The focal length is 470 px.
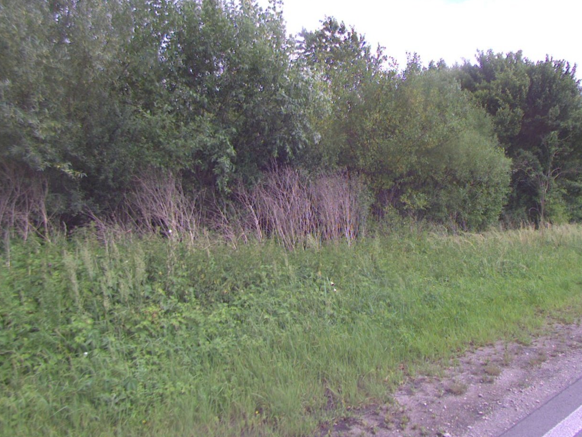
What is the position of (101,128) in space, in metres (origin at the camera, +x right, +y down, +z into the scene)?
(-3.08, -1.41, 7.62)

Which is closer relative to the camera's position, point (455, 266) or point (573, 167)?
point (455, 266)

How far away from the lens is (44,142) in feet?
25.5

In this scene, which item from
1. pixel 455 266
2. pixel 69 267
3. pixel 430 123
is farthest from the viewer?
pixel 430 123

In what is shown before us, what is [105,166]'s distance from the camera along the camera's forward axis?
7493 millimetres

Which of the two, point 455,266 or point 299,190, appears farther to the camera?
point 299,190

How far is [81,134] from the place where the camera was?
747 centimetres

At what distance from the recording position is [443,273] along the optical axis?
809 cm

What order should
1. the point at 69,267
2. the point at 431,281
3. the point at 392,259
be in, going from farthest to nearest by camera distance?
the point at 392,259 > the point at 431,281 > the point at 69,267

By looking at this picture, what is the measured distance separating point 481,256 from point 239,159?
19.4ft

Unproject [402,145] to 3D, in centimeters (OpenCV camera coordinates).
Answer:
(307, -194, 1295)

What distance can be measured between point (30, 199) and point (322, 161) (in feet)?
21.4

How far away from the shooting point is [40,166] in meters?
7.67

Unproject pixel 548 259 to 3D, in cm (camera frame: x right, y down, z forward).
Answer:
(564, 87, 1032)

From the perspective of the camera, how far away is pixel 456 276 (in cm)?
725

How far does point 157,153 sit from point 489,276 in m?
6.14

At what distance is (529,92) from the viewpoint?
2369cm

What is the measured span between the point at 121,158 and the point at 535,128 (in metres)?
23.2

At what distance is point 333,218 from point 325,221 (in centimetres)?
53

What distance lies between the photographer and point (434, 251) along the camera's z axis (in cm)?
963

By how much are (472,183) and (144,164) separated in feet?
43.5

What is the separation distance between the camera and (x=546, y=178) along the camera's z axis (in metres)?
22.8

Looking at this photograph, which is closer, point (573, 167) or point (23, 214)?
point (23, 214)
